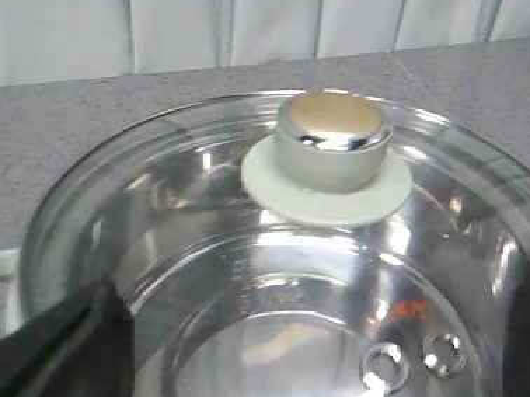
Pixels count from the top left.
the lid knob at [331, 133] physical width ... 4.3 centimetres
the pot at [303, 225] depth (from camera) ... 26.1 centimetres
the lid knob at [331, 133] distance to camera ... 25.8 centimetres
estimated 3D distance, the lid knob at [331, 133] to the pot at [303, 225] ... 3.6 centimetres
